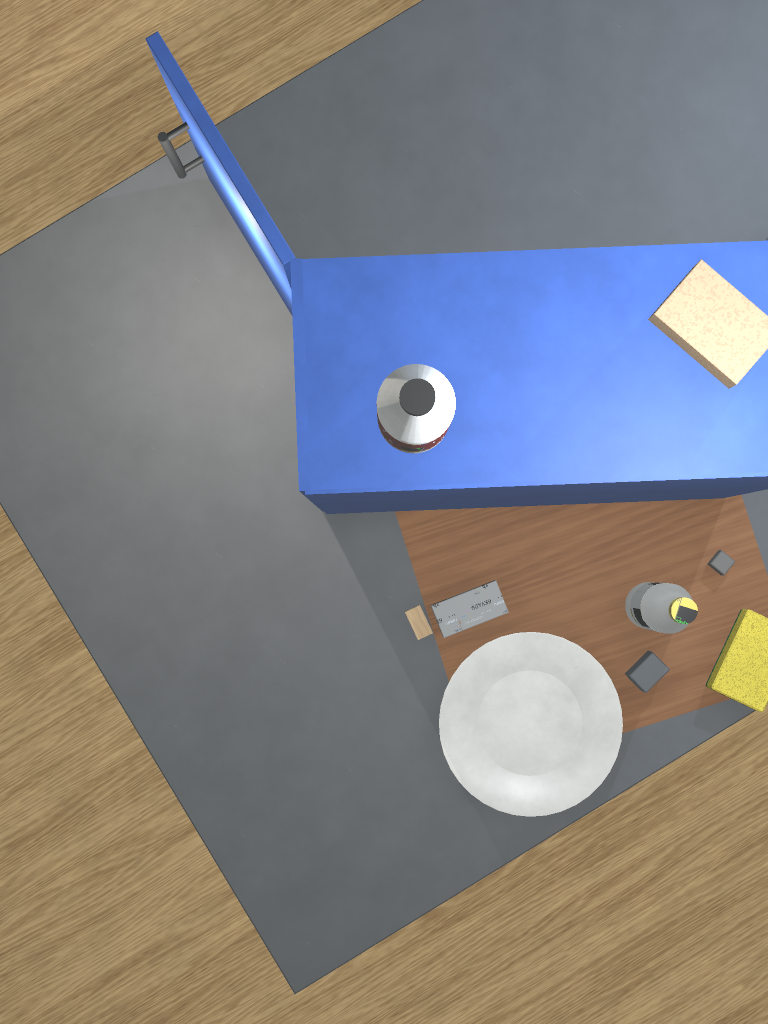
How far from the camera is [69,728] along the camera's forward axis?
265.2cm

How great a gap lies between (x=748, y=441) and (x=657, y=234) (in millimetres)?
610

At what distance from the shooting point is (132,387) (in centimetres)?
193.3

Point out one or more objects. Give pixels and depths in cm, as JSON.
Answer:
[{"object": "block", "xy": [721, 562], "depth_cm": 190.1}, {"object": "sponge", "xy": [744, 662], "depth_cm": 188.1}]

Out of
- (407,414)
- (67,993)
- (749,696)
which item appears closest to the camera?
(407,414)

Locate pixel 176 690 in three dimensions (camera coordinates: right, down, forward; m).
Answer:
(-0.266, 0.228, 1.918)

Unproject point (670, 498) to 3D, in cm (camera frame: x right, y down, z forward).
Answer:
(35.5, -1.7, 185.9)

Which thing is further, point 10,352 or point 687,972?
point 687,972

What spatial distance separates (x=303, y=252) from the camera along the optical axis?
1.939 meters

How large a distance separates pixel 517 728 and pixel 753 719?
88.9 centimetres

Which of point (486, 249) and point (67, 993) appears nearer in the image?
point (486, 249)

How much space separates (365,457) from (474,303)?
0.582ft

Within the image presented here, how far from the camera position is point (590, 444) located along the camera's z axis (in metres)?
1.404

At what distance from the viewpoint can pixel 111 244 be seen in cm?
193.9

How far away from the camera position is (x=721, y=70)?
1.947 m

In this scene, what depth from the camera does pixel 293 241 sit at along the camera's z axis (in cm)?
193.9

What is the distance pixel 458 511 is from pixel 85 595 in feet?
1.609

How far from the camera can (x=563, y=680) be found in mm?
1913
